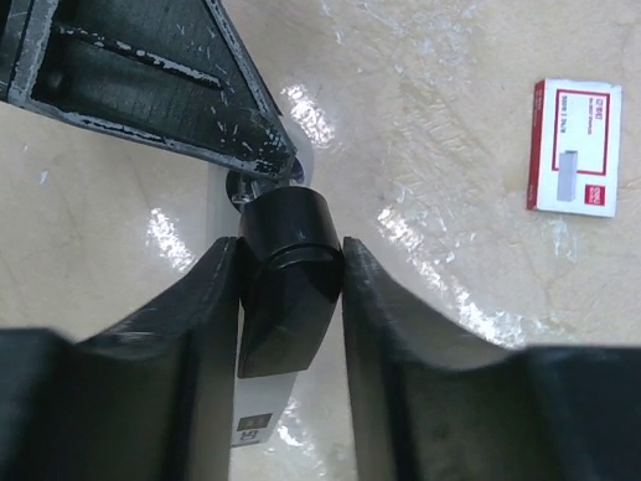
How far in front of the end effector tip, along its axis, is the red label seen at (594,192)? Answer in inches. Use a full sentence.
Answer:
Only counting the approach direction, the red label seen at (594,192) is forward of the fingertip plane by 2.8 inches.
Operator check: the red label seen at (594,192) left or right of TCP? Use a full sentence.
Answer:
With respect to the fingers, the red label seen at (594,192) is located on the right.
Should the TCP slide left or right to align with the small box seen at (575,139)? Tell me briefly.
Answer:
The small box is positioned to the gripper's right.
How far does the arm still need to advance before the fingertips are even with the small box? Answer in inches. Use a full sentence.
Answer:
In the gripper's forward direction, the gap from the tips to the small box measures 3.7 inches.
